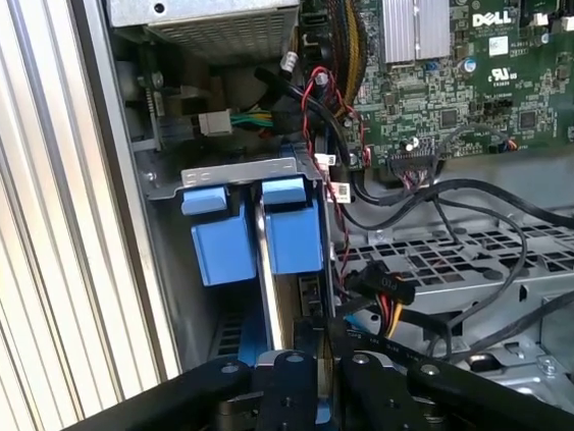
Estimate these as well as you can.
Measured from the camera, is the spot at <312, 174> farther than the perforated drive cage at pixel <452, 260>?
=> No
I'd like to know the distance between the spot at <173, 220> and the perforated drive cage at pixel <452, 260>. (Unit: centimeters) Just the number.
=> 18.9
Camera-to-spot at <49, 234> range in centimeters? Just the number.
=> 32.1
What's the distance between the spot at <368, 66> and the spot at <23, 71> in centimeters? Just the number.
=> 24.4
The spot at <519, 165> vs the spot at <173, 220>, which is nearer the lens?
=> spot at <173, 220>
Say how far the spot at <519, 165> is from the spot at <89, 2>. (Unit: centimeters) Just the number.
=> 30.5
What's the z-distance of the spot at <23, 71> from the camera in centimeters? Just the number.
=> 28.6
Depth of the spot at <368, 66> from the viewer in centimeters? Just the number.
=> 27.4
